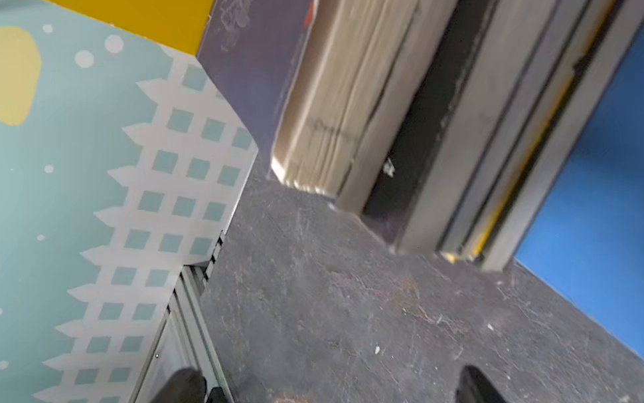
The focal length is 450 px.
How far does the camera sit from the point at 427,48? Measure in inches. Approximately 4.2 in
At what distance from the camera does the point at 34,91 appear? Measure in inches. Approximately 20.1 in
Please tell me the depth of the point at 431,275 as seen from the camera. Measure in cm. Approximately 35.0 cm
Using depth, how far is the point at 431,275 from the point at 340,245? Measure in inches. Approximately 4.4 in
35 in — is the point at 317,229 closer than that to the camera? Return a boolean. True
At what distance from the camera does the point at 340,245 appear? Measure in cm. Approximately 43.8 cm
